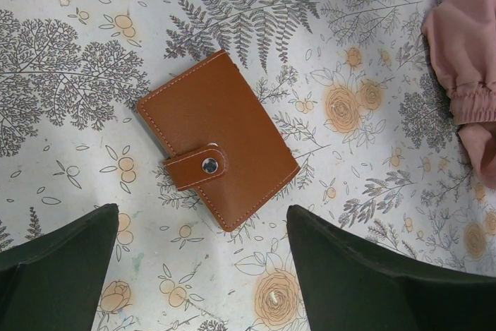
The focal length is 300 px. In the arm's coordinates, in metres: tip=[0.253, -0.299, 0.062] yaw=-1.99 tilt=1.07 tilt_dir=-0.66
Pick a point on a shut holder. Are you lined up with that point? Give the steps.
Shut holder: at (218, 127)
Spot straight below the gripper: (170, 212)
Gap right in the image ~ 0.028 m
Gap up in the image ~ 0.056 m
Image right, in the arm's axes = (cos(yaw), sin(yaw)) = (cos(-1.99), sin(-1.99)) = (-0.407, -0.913)
Image up, in the arm's axes = (-sin(yaw), cos(yaw)) = (0.913, -0.407)
Move = gap right * image right + gap up * image up = 0.028 * (-0.407, -0.913) + 0.056 * (0.913, -0.407) = (0.040, -0.048) m
Goal = tip + move = (0.253, -0.299) + (0.040, -0.048) = (0.293, -0.347) m
Distance to move = sqrt(0.040**2 + (-0.048)**2) = 0.062 m
Lined up (within 0.02 m)? 0.062 >= 0.02, so no
